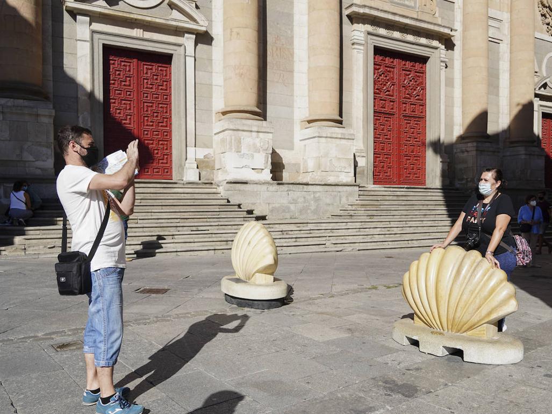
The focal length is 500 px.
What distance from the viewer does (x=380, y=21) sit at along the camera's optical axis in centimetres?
1764

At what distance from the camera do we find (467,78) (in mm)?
19555

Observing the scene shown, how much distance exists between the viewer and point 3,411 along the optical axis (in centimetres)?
306

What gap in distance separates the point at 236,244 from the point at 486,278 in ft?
10.8

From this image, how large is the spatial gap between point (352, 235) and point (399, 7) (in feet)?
33.0

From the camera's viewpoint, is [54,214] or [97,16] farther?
[97,16]

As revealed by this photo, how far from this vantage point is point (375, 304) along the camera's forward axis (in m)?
6.21

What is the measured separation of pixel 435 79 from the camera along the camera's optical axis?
19350mm

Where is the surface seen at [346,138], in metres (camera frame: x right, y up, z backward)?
(2.22, 2.13, -15.53)

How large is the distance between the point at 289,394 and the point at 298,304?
9.34 ft

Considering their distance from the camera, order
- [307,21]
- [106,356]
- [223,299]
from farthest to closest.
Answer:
[307,21], [223,299], [106,356]

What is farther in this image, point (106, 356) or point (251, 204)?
point (251, 204)

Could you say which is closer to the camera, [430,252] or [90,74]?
[430,252]

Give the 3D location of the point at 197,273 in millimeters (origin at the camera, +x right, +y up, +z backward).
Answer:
(-1298, -1110, -8305)

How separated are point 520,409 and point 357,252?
29.8ft

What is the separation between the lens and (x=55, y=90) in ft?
44.4

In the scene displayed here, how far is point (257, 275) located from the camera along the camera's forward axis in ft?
20.0

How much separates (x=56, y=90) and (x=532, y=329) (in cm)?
1282

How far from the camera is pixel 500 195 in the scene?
4.81 m

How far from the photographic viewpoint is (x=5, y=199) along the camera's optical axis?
11666mm

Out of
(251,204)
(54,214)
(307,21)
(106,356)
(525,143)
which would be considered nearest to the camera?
(106,356)

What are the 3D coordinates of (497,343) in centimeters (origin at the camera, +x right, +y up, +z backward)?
(178, -109, -394)

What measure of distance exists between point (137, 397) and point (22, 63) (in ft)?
36.8
